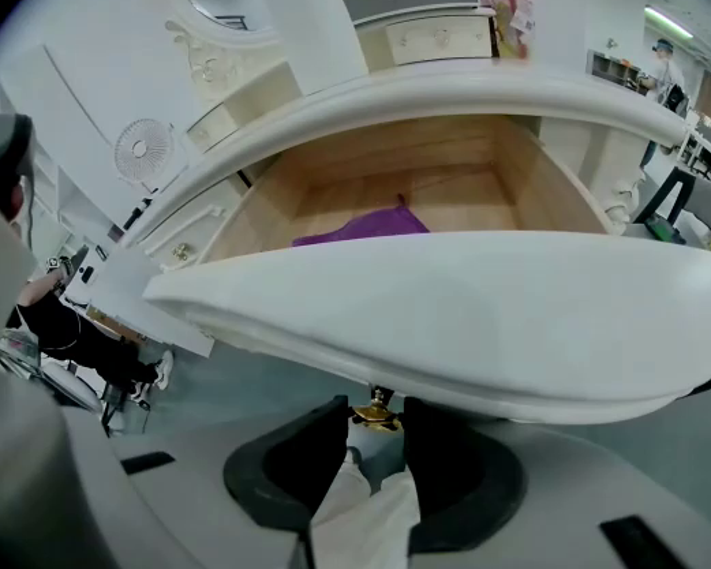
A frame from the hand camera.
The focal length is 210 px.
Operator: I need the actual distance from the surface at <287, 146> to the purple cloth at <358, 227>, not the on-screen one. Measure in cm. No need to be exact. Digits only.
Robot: 11
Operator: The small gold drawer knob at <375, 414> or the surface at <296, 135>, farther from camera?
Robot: surface at <296, 135>
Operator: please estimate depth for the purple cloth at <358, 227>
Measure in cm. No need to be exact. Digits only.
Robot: 23
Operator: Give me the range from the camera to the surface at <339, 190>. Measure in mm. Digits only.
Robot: 291
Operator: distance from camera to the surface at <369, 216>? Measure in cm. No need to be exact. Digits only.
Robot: 24
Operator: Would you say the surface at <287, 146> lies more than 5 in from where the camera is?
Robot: Yes.
